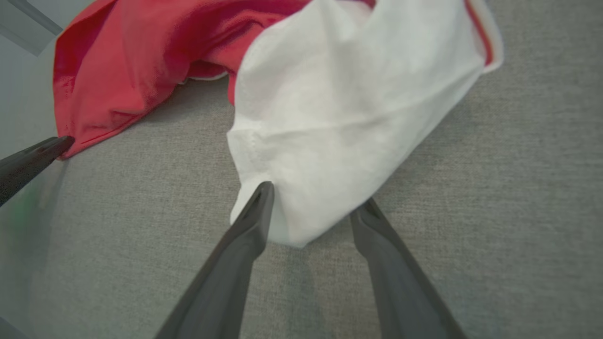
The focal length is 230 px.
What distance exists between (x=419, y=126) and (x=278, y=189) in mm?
62

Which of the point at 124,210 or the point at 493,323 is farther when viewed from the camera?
the point at 124,210

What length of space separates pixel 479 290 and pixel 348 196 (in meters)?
0.066

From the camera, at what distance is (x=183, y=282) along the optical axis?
5.26 inches

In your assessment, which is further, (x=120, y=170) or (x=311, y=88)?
(x=120, y=170)

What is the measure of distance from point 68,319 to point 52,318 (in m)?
0.025

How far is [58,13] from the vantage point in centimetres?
76.2

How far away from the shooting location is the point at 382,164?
0.258ft

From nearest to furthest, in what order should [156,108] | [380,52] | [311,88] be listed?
[380,52] < [311,88] < [156,108]

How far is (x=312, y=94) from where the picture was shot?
9.1 cm

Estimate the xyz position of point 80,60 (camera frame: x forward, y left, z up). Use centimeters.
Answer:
(21.5, 21.4, 10.5)

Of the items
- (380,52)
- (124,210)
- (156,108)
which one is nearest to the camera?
(380,52)

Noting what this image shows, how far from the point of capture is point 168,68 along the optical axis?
0.129 m

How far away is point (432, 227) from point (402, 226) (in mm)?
12

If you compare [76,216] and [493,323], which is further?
[76,216]

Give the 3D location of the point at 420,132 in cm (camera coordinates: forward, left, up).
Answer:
(7.6, -4.0, 1.2)

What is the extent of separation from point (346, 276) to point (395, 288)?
46 mm

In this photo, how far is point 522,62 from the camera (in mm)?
110

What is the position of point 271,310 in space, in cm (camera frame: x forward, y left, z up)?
(11.4, 1.5, -7.1)

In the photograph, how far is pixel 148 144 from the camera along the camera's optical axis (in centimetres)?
17.5

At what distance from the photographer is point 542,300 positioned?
8.2 centimetres

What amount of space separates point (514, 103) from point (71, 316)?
1.026ft

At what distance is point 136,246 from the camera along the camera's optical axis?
15.2 centimetres
